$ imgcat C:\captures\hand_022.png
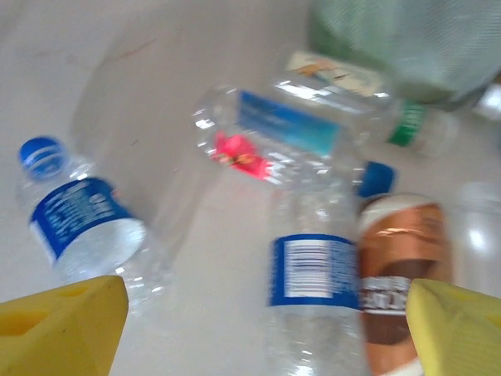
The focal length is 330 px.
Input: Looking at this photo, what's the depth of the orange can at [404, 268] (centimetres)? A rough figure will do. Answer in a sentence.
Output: The camera is separated from the orange can at [404, 268] by 19 centimetres.
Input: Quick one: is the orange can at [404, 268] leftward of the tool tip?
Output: Nope
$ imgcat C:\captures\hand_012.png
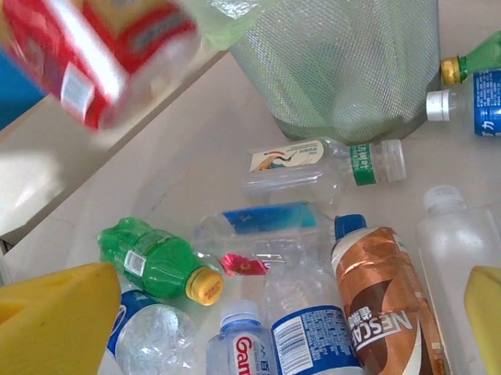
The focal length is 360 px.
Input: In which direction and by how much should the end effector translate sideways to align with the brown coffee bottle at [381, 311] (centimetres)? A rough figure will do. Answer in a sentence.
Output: I need to move sideways to line up with the brown coffee bottle at [381, 311], and the move is 6 centimetres to the right.
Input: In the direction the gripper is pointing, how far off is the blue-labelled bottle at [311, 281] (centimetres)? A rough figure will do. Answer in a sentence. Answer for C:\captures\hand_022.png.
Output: Along where the gripper points, the separation between its tips and the blue-labelled bottle at [311, 281] is 7 centimetres.
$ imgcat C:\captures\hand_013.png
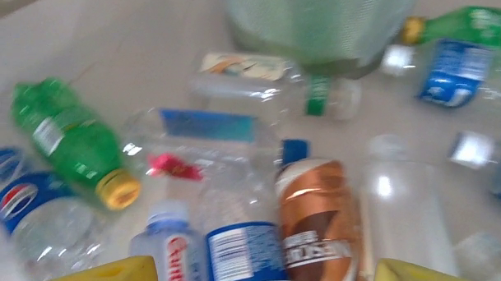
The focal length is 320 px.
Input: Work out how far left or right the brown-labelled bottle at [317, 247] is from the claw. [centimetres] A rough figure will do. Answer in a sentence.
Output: The lateral move that lines the hand up with the brown-labelled bottle at [317, 247] is 3 centimetres to the right.
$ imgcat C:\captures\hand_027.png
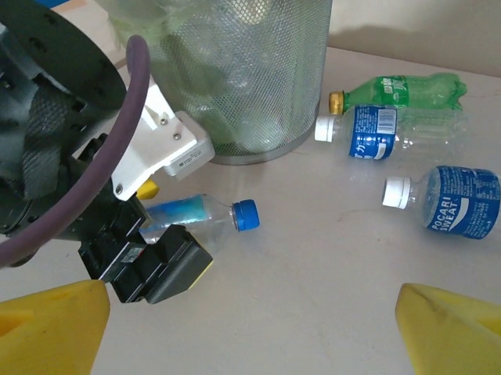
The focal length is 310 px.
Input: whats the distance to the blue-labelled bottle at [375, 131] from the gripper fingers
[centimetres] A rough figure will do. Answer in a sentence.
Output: The blue-labelled bottle at [375, 131] lies roughly 30 centimetres from the fingertips.
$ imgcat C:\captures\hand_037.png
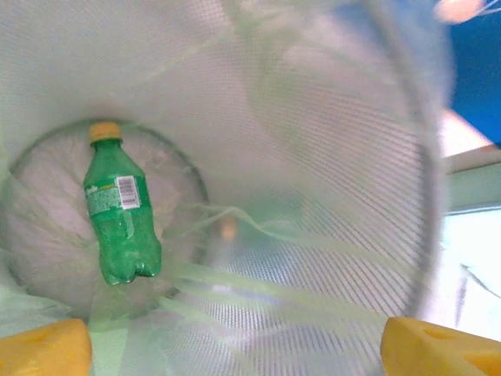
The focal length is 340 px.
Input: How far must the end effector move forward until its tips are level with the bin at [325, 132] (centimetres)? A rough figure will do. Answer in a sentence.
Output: Depth-wise, along the approach, the bin at [325, 132] lies in front of the fingers by 15 centimetres.
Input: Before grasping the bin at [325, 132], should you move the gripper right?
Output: Yep
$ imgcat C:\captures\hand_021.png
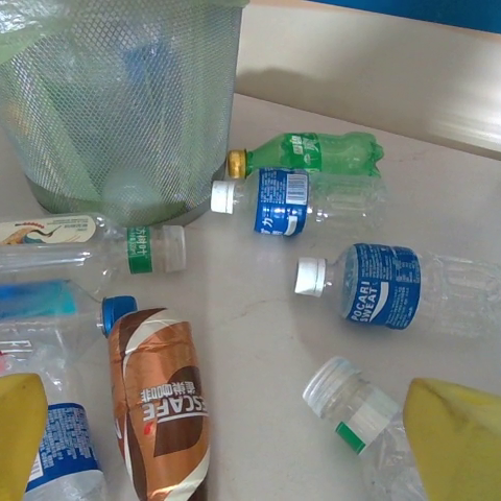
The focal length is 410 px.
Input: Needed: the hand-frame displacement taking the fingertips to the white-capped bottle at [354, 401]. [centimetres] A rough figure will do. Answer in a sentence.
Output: The end effector reaches the white-capped bottle at [354, 401] with its fingertips after moving 8 centimetres to the right, 12 centimetres down and 11 centimetres forward.
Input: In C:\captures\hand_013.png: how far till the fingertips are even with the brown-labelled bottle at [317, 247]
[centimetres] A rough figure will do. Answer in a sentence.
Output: Projected onto the approach axis, the distance from the fingertips to the brown-labelled bottle at [317, 247] comes to 10 centimetres.
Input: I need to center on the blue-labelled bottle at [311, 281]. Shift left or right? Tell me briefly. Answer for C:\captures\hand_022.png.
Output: The blue-labelled bottle at [311, 281] lies to the gripper's right.
